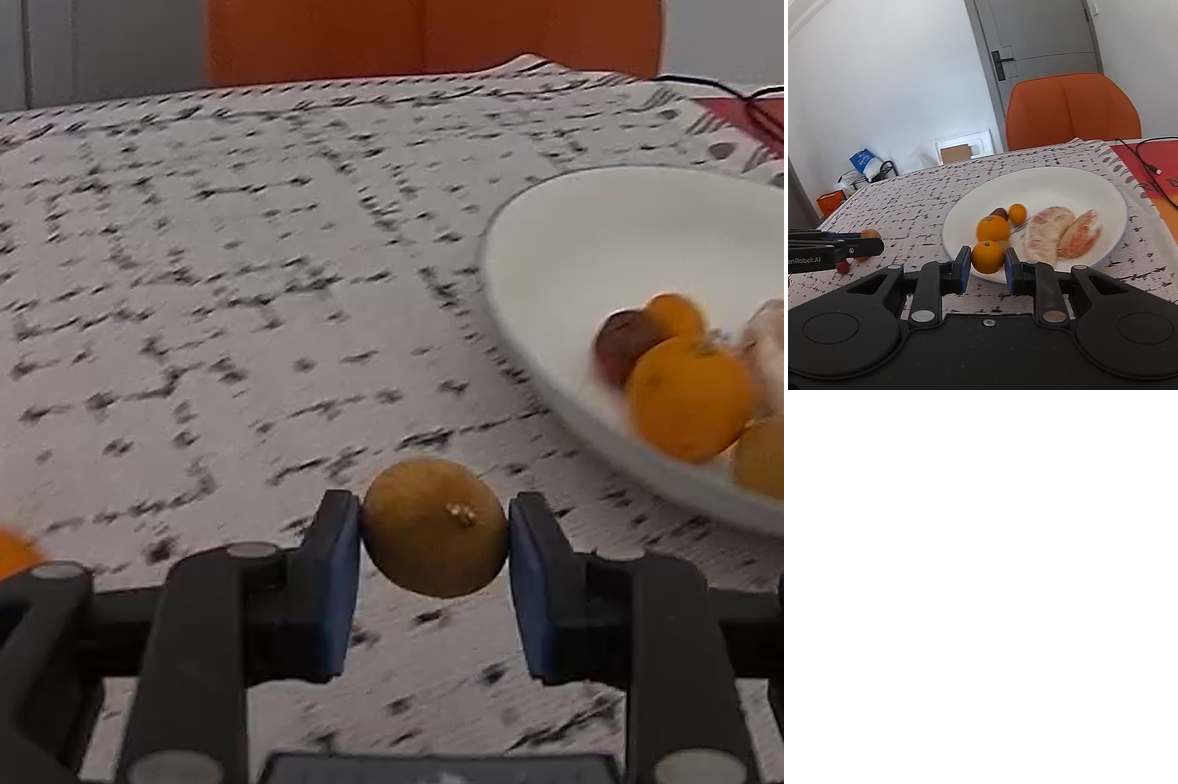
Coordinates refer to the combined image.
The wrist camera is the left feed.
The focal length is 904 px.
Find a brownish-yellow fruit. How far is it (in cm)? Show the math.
Position in the image: (434, 528)
Edge pixels: (434, 459), (434, 598)
Size in pixels = 598 - 459 = 139 px
Real size ≈ 2.1 cm
Distance from the camera = focal length · real size / size in pixels = 904 · 2.1 / 139 = 13.7 cm
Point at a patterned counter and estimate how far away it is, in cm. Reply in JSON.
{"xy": [29, 270], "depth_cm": 30.4}
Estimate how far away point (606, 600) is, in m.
0.10
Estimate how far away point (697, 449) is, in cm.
24.9
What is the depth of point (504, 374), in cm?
29.7
